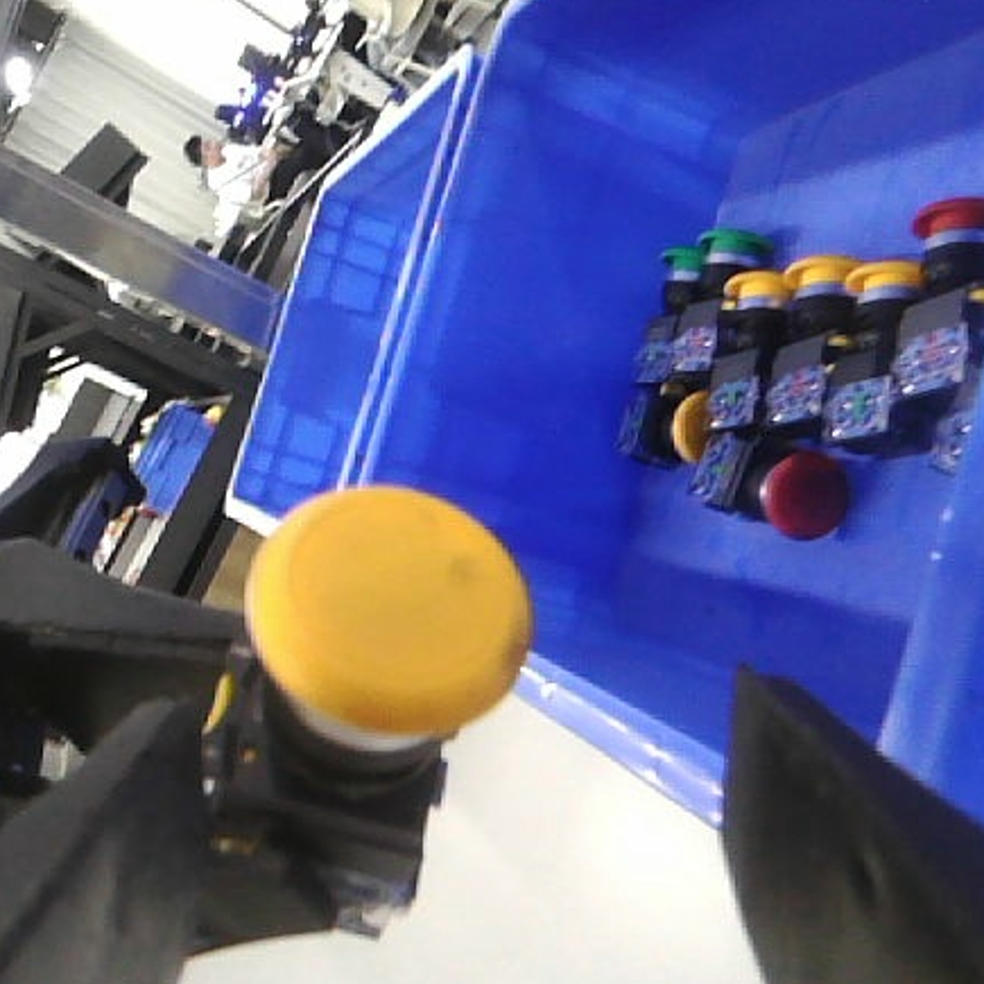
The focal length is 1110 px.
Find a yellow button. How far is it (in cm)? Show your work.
Position in the image: (390, 616)
Edges: (247, 610), (530, 610)
Size in the image = 530 - 247 = 283 px
True size ≈ 3.9 cm
Distance = focal length * true size / size in the image = 1110 * 3.9 / 283 = 15.3 cm
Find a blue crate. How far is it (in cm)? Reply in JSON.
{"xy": [381, 202], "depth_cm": 103.6}
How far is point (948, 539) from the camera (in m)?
0.209
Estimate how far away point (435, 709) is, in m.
0.144
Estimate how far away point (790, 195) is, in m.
0.591
